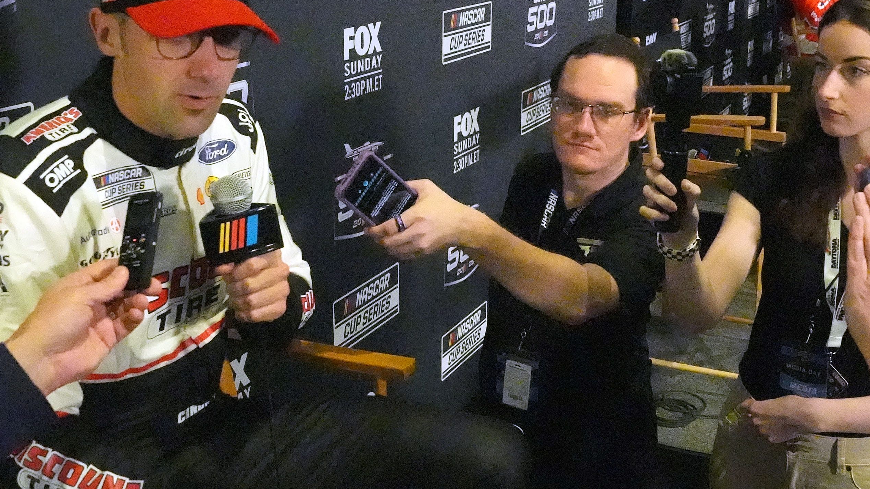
Input: What is the depth value of the handheld microphone at pixel (237, 223)?
A) 4.0 ft
B) 2.6 ft
Output: A
Input: What is the depth value of the eyeglasses at pixel (194, 41)?
A) 8.0 ft
B) 4.1 ft
Output: B
Input: What is the depth value of the point at (755, 239)?
A) 9.0 ft
B) 15.4 ft
C) 5.2 ft
D) 3.0 ft
Output: C
